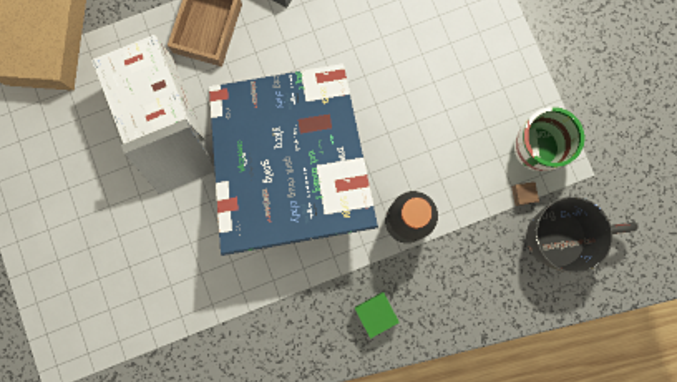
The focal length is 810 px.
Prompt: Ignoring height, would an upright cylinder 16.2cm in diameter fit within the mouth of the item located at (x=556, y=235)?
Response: No.

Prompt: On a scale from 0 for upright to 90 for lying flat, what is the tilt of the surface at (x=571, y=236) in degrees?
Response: 90 deg.

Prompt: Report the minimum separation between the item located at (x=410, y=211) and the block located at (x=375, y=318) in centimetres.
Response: 6.1cm.

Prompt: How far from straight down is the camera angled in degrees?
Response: 6 deg.

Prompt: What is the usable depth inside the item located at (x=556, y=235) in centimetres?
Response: 7.7cm.

